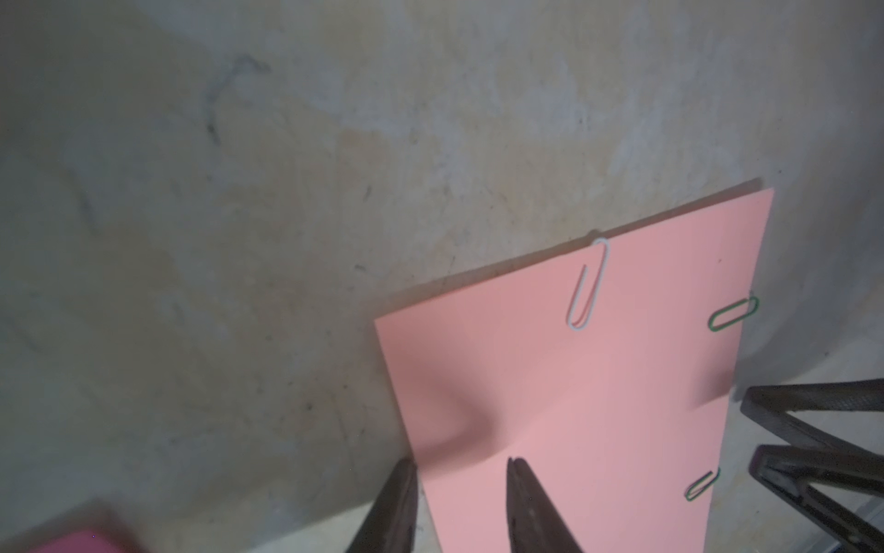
Prompt: How far should you strafe to line up with the salmon pink sheet at column 598, row 406? [inches] Tell me briefly.
Response: 2.1 in right, roughly.

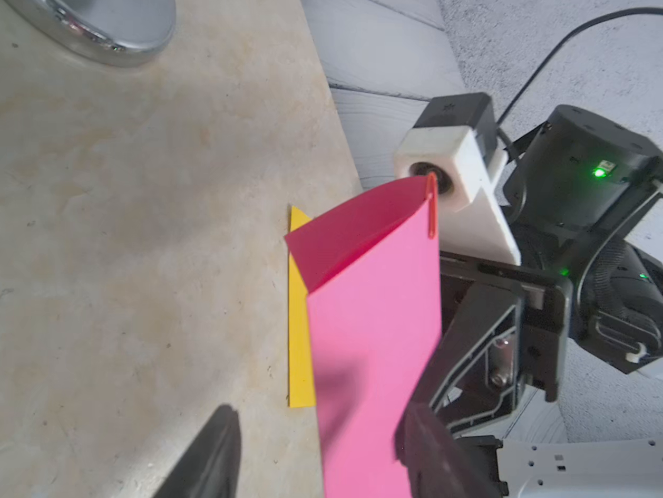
Prompt: How far should you strafe to line up with the red paperclip at column 432, row 211? [inches] Tell me briefly.
Response: 1.5 in right, roughly.

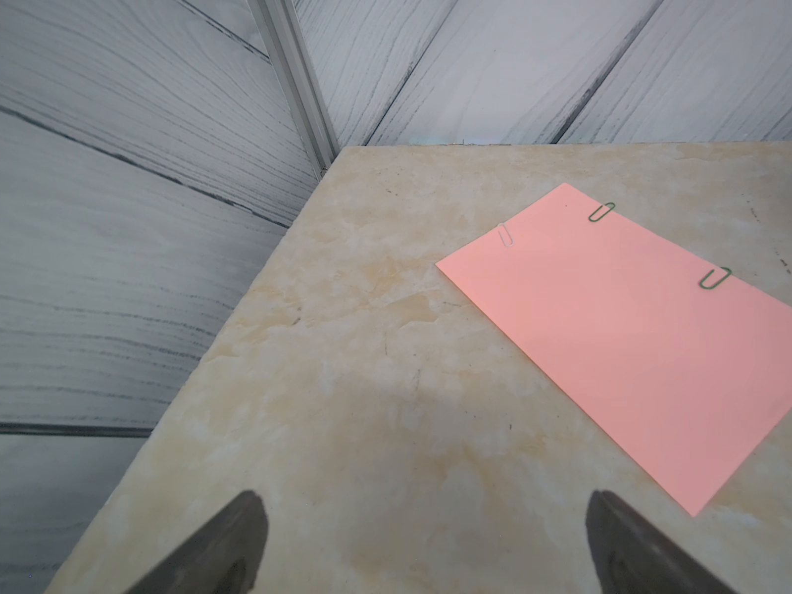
Prompt: How far should you strafe to line up with the salmon pink sheet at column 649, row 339? [inches] Tell me briefly.
Response: 5.6 in right, roughly.

